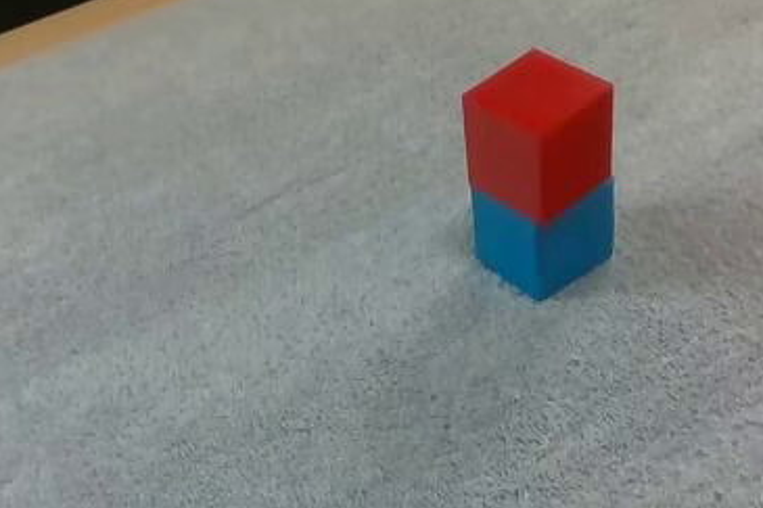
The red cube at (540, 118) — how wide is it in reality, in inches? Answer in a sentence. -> The real-world width of the red cube at (540, 118) is close to 2.1 inches.
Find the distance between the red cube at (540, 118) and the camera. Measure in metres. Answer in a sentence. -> The camera is separated from the red cube at (540, 118) by 0.442 metres.
